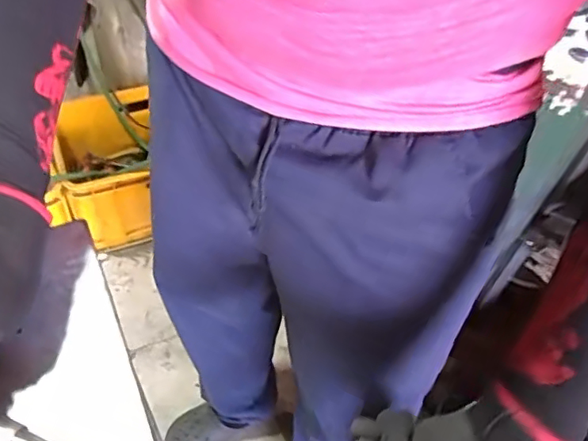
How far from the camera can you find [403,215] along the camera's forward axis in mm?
464

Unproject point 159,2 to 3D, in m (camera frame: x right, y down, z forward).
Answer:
(-0.124, -0.192, 0.506)

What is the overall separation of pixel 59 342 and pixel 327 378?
388 mm

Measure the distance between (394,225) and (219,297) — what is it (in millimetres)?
300

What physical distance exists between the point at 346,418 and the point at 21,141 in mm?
477

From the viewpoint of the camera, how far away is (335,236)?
0.481 meters

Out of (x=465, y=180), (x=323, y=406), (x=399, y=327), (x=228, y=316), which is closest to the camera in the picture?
(x=465, y=180)

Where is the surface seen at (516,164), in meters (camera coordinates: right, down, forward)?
(0.178, -0.040, 0.507)

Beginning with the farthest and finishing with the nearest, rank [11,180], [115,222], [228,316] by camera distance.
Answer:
[115,222], [228,316], [11,180]

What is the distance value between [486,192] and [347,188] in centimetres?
10.8

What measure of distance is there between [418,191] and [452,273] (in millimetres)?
104

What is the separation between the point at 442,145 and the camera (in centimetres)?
46.2

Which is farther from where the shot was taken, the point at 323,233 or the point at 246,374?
the point at 246,374

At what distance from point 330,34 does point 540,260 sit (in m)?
0.836

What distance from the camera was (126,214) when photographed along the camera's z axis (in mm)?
1491

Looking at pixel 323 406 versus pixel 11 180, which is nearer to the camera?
pixel 11 180

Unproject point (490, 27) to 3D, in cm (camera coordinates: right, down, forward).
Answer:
(11.5, -11.3, 38.6)

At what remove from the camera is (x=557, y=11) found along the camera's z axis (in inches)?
15.98

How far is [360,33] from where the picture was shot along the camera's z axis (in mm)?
363

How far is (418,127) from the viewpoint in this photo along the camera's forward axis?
0.460 meters

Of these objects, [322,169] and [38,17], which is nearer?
[38,17]

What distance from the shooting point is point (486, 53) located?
40.7 centimetres

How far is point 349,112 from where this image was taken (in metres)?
0.455
